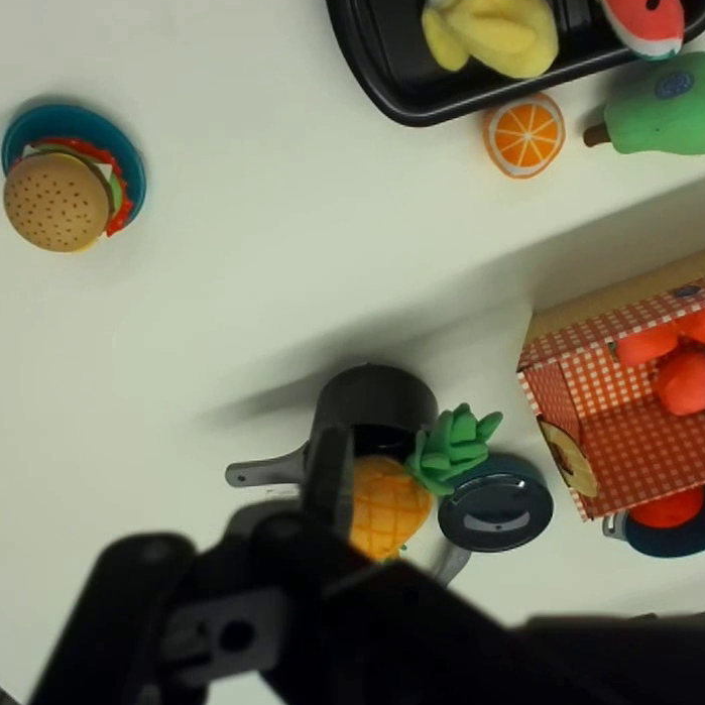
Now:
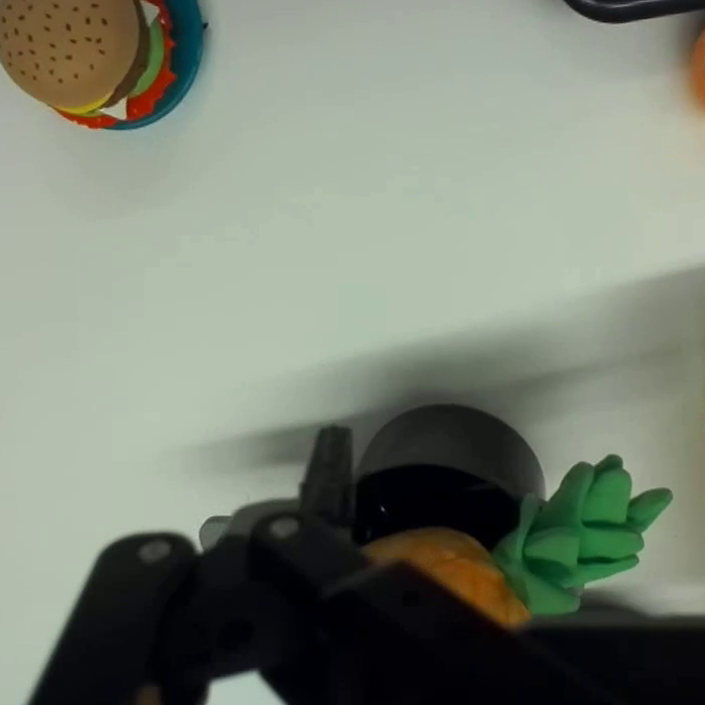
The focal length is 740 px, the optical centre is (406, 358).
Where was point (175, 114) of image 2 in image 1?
[138, 220]
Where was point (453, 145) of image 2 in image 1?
[334, 205]
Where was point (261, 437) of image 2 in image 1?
[245, 401]
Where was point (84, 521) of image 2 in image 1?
[140, 470]
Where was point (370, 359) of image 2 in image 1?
[308, 342]
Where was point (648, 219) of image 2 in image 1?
[474, 228]
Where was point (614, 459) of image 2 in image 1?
[465, 406]
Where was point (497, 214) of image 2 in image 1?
[373, 242]
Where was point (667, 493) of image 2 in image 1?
[499, 415]
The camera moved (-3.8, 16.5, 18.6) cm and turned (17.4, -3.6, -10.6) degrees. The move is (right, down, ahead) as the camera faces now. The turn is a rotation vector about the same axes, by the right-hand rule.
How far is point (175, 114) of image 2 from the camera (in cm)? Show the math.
In image 1: (138, 220)
Lens distortion: small
Without the rotation = (138, 220) rotated by (-17.4, 3.6, 10.6) degrees = (202, 405)
Shift in y = 405 − 114 = 291 px
Pixels from centre = 405 − 358 = 47 px
Depth = (focal length × move down − pixels from centre × move ahead) / shift = (740 × 16.5 − 47 × 18.6) / 291 = (12210 − 874.2) / 291 = 11335.8 / 291 = 39.0 cm
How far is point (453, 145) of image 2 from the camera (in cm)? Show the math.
In image 1: (334, 205)
Lens distortion: small
Without the rotation = (334, 205) rotated by (-17.4, 3.6, 10.6) degrees = (390, 425)
Shift in y = 425 − 145 = 280 px
Pixels from centre = 425 − 358 = 67 px
Depth = (focal length × move down − pixels from centre × move ahead) / shift = (740 × 16.5 − 67 × 18.6) / 280 = (12210 − 1246.2) / 280 = 10963.8 / 280 = 39.2 cm
